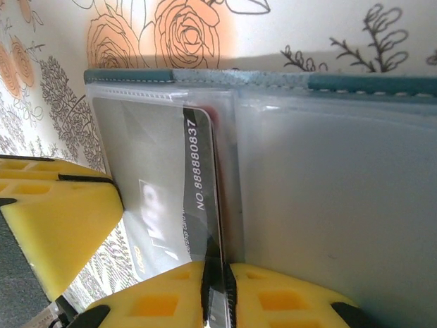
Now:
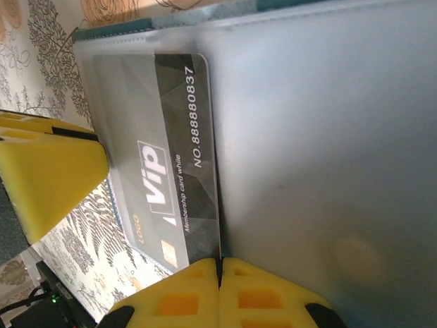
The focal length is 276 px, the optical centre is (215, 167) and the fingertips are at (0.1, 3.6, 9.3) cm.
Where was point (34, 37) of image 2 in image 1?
[47, 96]
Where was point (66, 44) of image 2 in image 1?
[77, 106]
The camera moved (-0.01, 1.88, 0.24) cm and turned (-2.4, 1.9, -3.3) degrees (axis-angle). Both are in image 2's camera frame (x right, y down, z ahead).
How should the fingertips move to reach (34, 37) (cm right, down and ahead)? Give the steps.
In image 1: (47, 96)
Lens distortion: small
With the camera's turn undone = (47, 96) rotated by (2.4, -1.9, 3.3) degrees = (37, 72)
Parallax in y = 72 − 37 = 35 px
Pixels from centre = 72 − 167 = -95 px
Depth = (focal length × move down − pixels from centre × move ahead) / parallax = (276 × 1.88 − (-95) × 0.24) / 35 = (518.88 − (-22.8)) / 35 = 541.68 / 35 = 15.5 cm
Right of the camera ≈ -10.3 cm
Down from the camera ≈ -7.4 cm
From the fingertips = (right, down, depth) − fingertips = (-10.3, -7.4, 15.5) − (0.1, 3.6, 9.3) = (-10.4, -11.0, 6.2) cm
Between the fingers? no
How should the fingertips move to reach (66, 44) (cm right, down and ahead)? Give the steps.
In image 1: (77, 106)
Lens distortion: small
With the camera's turn undone = (77, 106) rotated by (2.4, -1.9, 3.3) degrees = (68, 84)
Parallax in y = 84 − 44 = 40 px
Pixels from centre = 84 − 167 = -83 px
Depth = (focal length × move down − pixels from centre × move ahead) / parallax = (276 × 1.88 − (-83) × 0.24) / 40 = (518.88 − (-19.92)) / 40 = 538.8 / 40 = 13.5 cm
Right of the camera = (x − centre x) × depth / focal length = (66 − 215) × 13.5 / 276 = -7.3 cm
Down from the camera = (y − centre y) × depth / focal length = (44 − 167) × 13.5 / 276 = -6.0 cm
From the fingertips = (right, down, depth) − fingertips = (-7.3, -6.0, 13.5) − (0.1, 3.6, 9.3) = (-7.4, -9.6, 4.2) cm
Between the fingers? no
